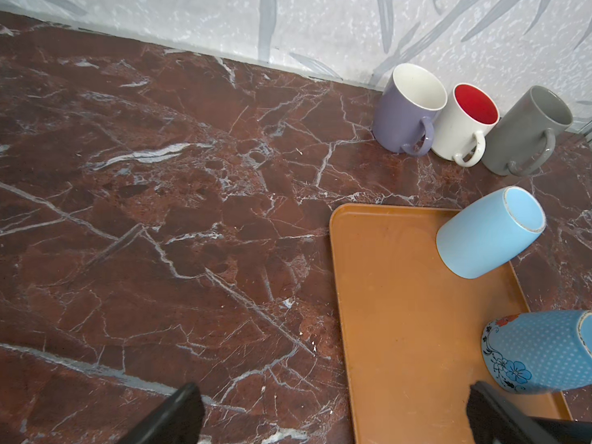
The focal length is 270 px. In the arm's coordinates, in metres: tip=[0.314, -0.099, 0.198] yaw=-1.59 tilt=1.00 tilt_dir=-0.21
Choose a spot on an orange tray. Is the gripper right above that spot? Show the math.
Orange tray: at (416, 313)
Going straight down, the gripper lands at: (272, 403)
Error right in the picture ≈ 0.160 m
Error up in the picture ≈ 0.088 m
Picture right, in the arm's axes = (cos(yaw), sin(yaw)) = (cos(-1.59), sin(-1.59)) = (-0.019, -1.000)
Picture up, in the arm's axes = (-sin(yaw), cos(yaw)) = (1.000, -0.019)
Move = error right · picture right + error up · picture up = 0.160 · (-0.019, -1.000) + 0.088 · (1.000, -0.019) = (0.085, -0.162) m
Goal = tip + move = (0.314, -0.099) + (0.085, -0.162) = (0.399, -0.261) m
Length of the move = √(0.085² + (-0.162)²) = 0.183 m
Lined up (within 0.02 m)? 0.183 ≥ 0.02, so no
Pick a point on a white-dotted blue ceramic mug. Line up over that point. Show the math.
White-dotted blue ceramic mug: at (549, 350)
Going straight down, the gripper lands at: (272, 403)
Error right in the picture ≈ 0.251 m
Error up in the picture ≈ 0.041 m
Picture right, in the arm's axes = (cos(yaw), sin(yaw)) = (cos(-1.59), sin(-1.59)) = (-0.019, -1.000)
Picture up, in the arm's axes = (-sin(yaw), cos(yaw)) = (1.000, -0.019)
Move = error right · picture right + error up · picture up = 0.251 · (-0.019, -1.000) + 0.041 · (1.000, -0.019) = (0.036, -0.252) m
Goal = tip + move = (0.314, -0.099) + (0.036, -0.252) = (0.350, -0.351) m
Length of the move = √(0.036² + (-0.252)²) = 0.255 m
Lined up before moving (within 0.02 m)? 0.255 ≥ 0.02, so no
